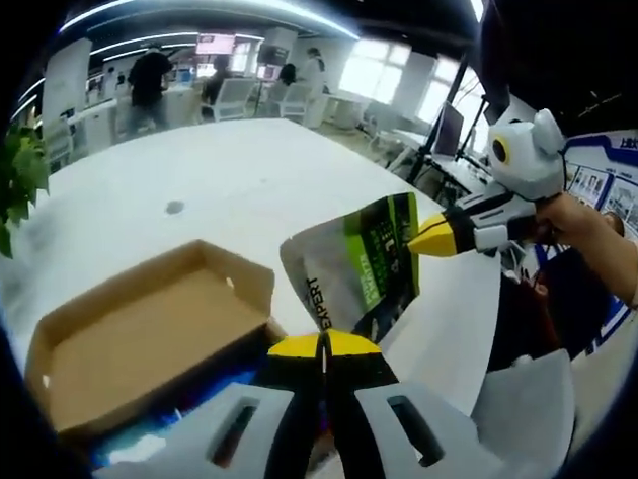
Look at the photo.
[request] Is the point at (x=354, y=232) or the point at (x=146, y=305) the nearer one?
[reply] point at (x=354, y=232)
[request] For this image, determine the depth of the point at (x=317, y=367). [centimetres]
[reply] 7.2
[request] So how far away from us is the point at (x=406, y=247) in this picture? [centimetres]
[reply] 19.7
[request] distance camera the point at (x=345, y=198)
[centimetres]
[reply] 49.9
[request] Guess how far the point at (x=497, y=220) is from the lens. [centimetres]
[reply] 13.1
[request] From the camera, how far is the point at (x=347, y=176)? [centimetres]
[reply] 60.2
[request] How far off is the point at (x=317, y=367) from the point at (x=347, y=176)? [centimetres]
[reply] 58.4
